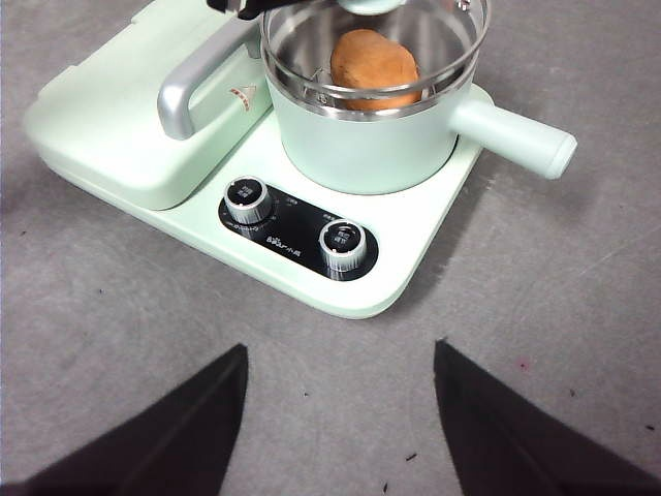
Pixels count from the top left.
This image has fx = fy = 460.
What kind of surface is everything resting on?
A plain grey surface.
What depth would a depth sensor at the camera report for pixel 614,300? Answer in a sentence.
Seen from the camera, pixel 614,300 lies at a depth of 14.7 in.
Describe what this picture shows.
A pale green electric cooker with two control knobs sits on a grey surface, with a round orange-brown item inside its pot and dark gripper fingers at the bottom of the view.
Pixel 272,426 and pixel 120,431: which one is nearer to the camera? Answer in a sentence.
Looking at pixel 272,426 and pixel 120,431, the camera sits closer to pixel 120,431.
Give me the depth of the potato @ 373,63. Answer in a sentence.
From the lens, the potato @ 373,63 is about 13.0 in away.
